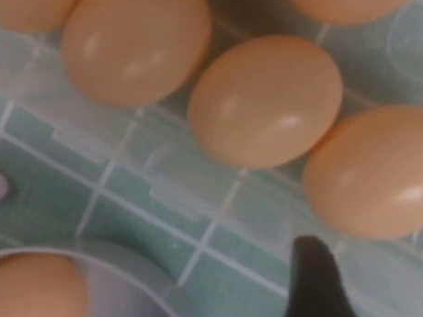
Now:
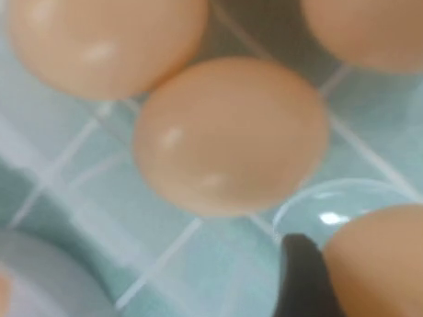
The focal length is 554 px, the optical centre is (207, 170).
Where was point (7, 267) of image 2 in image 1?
[91, 255]
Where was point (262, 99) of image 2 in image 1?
[264, 69]
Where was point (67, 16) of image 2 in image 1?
[102, 40]
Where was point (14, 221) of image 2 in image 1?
[78, 232]
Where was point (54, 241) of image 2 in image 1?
[115, 240]
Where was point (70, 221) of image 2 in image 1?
[125, 220]
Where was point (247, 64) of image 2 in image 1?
[246, 47]
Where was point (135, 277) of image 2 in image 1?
[189, 254]
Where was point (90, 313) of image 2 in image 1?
[162, 285]
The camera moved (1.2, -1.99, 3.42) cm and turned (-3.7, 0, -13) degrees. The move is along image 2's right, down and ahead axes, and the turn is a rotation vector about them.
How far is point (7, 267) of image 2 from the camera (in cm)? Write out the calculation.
In image 1: (91, 255)
Lens distortion: small
Without the rotation = (91, 255) rotated by (3.7, 0, 13) degrees = (80, 191)
Parallax in y = 191 - 267 = -76 px
Pixels from centre = 191 - 170 = 21 px
Depth = (focal length × move down - pixels from centre × move ahead) / parallax = (554 × (-1.99) - 21 × 3.42) / (-76) = (-1102.46 - 71.82) / (-76) = -1174.28 / (-76) = 15.5 cm
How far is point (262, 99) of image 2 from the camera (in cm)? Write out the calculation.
In image 1: (264, 69)
Lens distortion: small
Without the rotation = (264, 69) rotated by (3.7, 0, 13) degrees = (290, 48)
Parallax in y = 48 - 99 = -51 px
Pixels from centre = 48 - 170 = -122 px
Depth = (focal length × move down - pixels from centre × move ahead) / parallax = (554 × (-1.99) - (-122) × 3.42) / (-51) = (-1102.46 - (-417.24)) / (-51) = -685.22 / (-51) = 13.4 cm
